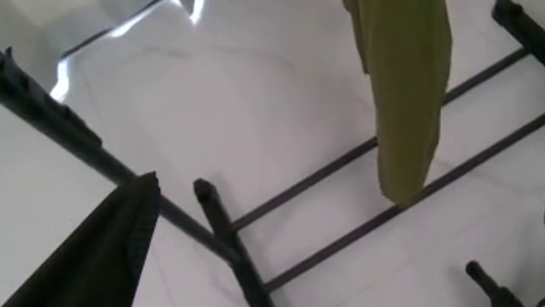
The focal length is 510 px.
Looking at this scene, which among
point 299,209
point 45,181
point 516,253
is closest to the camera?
point 516,253

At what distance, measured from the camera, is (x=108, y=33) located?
1.34 meters

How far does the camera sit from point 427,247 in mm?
857

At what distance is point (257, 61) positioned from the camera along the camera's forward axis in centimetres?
116.5

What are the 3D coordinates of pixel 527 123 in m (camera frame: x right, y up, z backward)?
(0.474, 0.055, -0.911)

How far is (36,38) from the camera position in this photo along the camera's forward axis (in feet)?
4.11

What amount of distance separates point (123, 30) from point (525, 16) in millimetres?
934

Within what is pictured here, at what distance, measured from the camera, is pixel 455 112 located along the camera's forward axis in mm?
965

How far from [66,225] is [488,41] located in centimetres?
96.3

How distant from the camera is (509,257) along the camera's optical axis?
0.81 m

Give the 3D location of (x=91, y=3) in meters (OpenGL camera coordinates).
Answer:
(-0.423, 0.348, -1.263)

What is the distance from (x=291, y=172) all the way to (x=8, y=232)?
647mm

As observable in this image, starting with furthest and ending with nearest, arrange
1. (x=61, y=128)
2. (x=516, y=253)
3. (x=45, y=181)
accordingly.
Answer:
(x=45, y=181) > (x=516, y=253) > (x=61, y=128)

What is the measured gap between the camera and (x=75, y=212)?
1.11 meters

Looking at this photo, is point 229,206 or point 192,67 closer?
point 229,206

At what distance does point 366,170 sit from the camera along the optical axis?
0.96 m

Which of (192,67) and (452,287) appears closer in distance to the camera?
(452,287)

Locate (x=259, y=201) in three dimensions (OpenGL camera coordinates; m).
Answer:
(-0.023, -0.097, -0.995)

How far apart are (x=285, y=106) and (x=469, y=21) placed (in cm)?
42.6

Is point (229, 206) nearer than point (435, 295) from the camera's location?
No

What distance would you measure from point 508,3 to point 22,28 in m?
1.05

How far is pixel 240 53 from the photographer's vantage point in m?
1.19

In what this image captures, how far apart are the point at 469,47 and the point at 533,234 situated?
1.359ft
